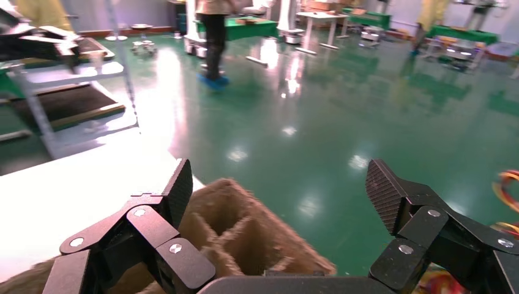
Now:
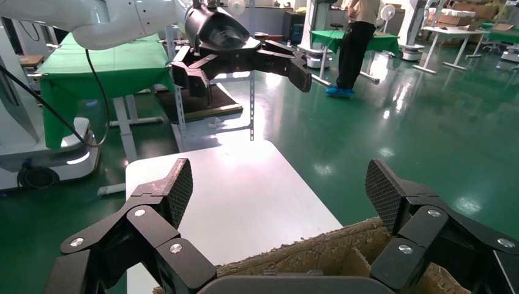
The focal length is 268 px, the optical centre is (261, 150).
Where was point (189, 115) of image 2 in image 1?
[58, 122]
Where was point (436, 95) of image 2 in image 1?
[316, 72]
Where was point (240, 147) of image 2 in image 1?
[115, 147]
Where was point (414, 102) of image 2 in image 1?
[303, 81]
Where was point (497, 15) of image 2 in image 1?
[354, 2]
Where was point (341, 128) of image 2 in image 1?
[237, 113]
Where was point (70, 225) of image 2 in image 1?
out of view
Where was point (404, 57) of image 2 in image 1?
[288, 41]
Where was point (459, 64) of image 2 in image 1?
[333, 44]
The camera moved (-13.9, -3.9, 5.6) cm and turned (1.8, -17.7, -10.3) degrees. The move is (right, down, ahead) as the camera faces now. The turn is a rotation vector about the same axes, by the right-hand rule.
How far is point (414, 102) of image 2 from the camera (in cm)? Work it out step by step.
In image 1: (303, 81)
Lens distortion: small
Corrected for the turn = (303, 81) rotated by (-1.8, 17.7, 10.3) degrees = (407, 100)
Disparity in x = 407 - 414 = -7 px, too small to triangulate
Depth by eye ≈ 355.8 cm
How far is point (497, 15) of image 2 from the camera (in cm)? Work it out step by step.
In image 1: (354, 2)
Lens distortion: small
Corrected for the turn = (354, 2) rotated by (-1.8, 17.7, 10.3) degrees = (490, 16)
Disparity in x = 490 - 497 = -7 px, too small to triangulate
Depth by eye ≈ 597.0 cm
